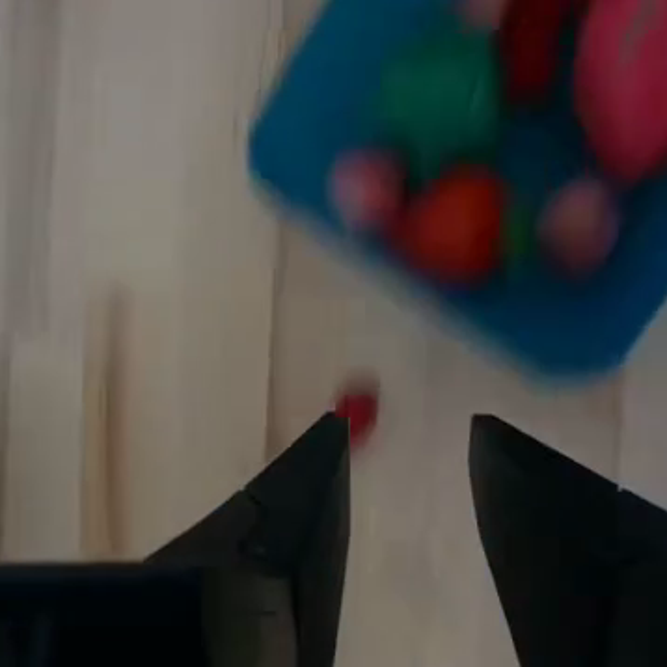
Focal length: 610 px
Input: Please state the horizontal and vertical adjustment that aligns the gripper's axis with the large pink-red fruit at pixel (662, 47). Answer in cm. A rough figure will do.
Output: 8 to the right, 8 up
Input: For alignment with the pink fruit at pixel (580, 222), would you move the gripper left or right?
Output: right
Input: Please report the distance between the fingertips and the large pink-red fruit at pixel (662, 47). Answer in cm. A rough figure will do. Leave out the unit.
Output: 15
